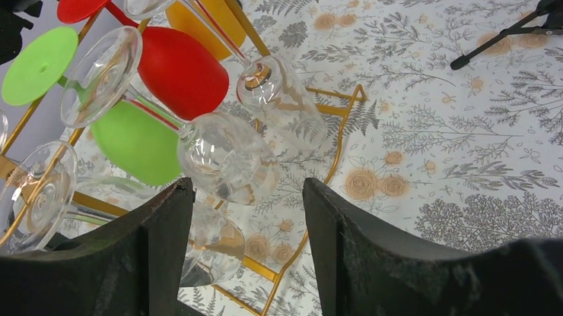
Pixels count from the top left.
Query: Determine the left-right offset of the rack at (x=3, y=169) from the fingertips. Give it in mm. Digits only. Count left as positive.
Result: +167
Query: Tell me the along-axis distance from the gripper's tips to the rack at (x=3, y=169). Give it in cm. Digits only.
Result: 4.6
